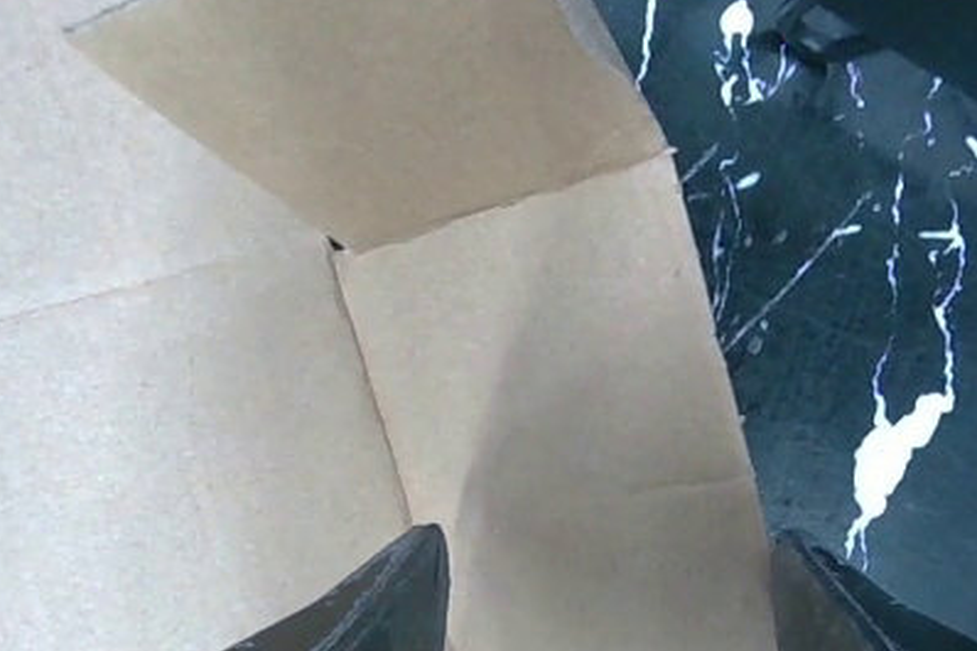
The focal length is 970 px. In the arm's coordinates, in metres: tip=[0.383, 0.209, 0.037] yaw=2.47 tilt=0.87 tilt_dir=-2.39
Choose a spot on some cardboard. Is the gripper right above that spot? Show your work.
Cardboard: at (185, 421)
Spot straight below the gripper: (594, 539)
Gap right in the image: about -0.067 m
Gap up in the image: about 0.021 m
Image right, in the arm's axes = (cos(yaw), sin(yaw)) = (cos(2.47), sin(2.47)) = (-0.783, 0.622)
Image up, in the arm's axes = (-sin(yaw), cos(yaw)) = (-0.622, -0.783)
Move = gap right * image right + gap up * image up = -0.067 * (-0.783, 0.622) + 0.021 * (-0.622, -0.783) = (0.039, -0.058) m
Goal = tip + move = (0.383, 0.209) + (0.039, -0.058) = (0.422, 0.151) m
Distance to move = sqrt(0.039^2 + (-0.058)^2) = 0.070 m
Lined up (within 0.02 m)? 0.070 >= 0.02, so no
